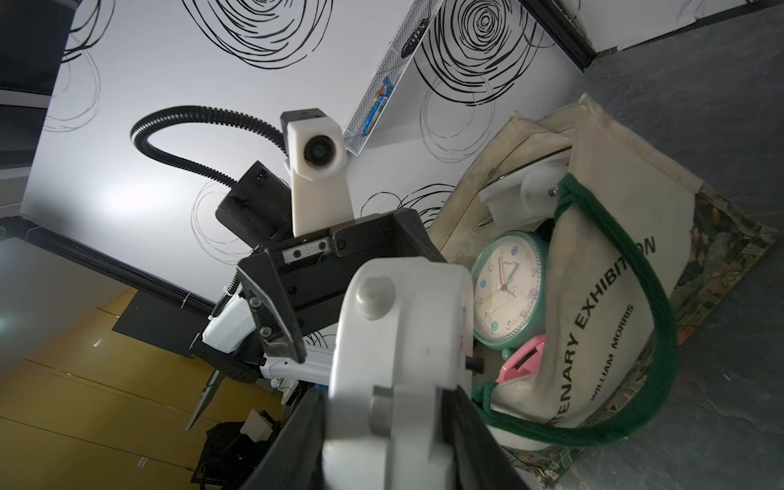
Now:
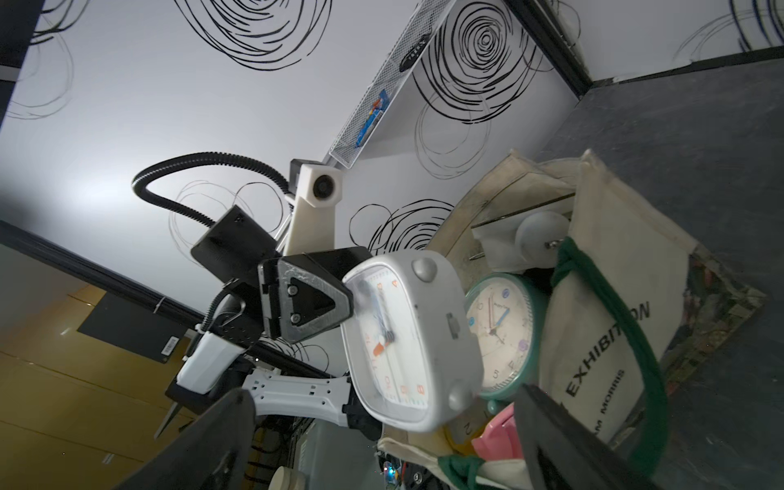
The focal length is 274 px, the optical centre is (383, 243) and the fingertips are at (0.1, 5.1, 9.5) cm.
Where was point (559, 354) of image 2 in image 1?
[565, 285]
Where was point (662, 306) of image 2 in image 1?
[668, 241]
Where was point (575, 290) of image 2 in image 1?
[577, 222]
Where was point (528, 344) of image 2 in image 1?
[537, 290]
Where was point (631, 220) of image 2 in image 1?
[632, 159]
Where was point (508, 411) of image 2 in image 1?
[520, 352]
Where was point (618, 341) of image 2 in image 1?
[625, 274]
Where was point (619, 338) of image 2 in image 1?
[625, 271]
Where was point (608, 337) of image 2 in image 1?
[614, 270]
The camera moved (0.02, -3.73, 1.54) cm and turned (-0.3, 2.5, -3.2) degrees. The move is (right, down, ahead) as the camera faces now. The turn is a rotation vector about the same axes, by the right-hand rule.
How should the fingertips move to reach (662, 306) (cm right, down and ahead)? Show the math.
In image 1: (668, 241)
Lens distortion: small, but non-square pixels can throw off triangulation
Depth by eye ≈ 22.3 cm
Right of the camera ≈ 22.8 cm
Down from the camera ≈ 4.7 cm
From the fingertips = (right, down, depth) − fingertips = (22.8, 4.7, 22.3) − (0.1, 5.1, 9.5) = (22.7, -0.4, 12.8) cm
Between the fingers? no
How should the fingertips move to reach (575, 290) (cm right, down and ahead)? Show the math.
In image 1: (577, 222)
Lens distortion: small, but non-square pixels can throw off triangulation
Depth by eye ≈ 18.7 cm
Right of the camera ≈ 13.1 cm
Down from the camera ≈ 3.0 cm
From the fingertips = (right, down, depth) − fingertips = (13.1, 3.0, 18.7) − (0.1, 5.1, 9.5) = (13.0, -2.1, 9.2) cm
Between the fingers? no
